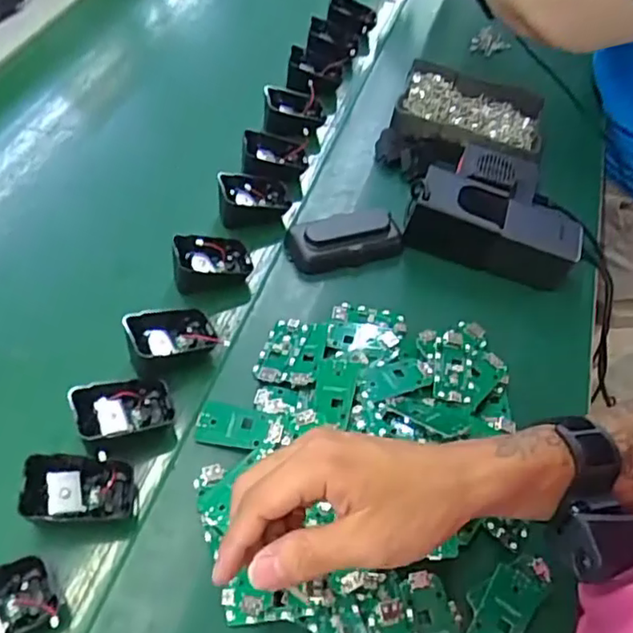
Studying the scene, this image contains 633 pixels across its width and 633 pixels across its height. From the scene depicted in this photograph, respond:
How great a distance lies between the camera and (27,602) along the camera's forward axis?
378 mm

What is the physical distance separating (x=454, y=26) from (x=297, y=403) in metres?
0.649

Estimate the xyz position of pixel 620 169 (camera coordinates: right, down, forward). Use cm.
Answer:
(38.8, -18.8, 79.4)

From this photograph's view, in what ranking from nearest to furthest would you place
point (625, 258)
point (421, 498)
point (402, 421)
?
point (421, 498) < point (402, 421) < point (625, 258)

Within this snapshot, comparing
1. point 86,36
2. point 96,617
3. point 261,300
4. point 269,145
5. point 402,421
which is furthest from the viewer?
point 86,36

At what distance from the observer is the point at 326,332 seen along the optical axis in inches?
20.65

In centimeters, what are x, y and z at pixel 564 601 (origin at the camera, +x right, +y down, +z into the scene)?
(16.7, 19.2, 42.0)

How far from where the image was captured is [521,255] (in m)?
0.585

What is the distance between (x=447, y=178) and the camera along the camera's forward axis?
1.952 ft

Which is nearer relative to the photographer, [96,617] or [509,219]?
[96,617]

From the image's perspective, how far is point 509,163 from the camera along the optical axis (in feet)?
2.085

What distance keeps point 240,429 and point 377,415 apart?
0.334ft

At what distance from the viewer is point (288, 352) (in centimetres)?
50.7

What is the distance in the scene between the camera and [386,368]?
0.496 m

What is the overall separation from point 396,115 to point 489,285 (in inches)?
8.64

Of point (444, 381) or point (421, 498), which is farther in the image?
point (444, 381)

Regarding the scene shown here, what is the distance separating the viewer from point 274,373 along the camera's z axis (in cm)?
49.3

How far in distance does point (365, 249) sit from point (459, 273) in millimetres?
99

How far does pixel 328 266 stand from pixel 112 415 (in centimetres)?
23.1

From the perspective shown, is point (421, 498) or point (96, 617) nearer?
point (421, 498)

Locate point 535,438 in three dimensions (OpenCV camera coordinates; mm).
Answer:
(123, 68, 349)

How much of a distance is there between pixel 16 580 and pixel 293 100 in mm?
544

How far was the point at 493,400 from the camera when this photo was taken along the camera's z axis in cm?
50.5
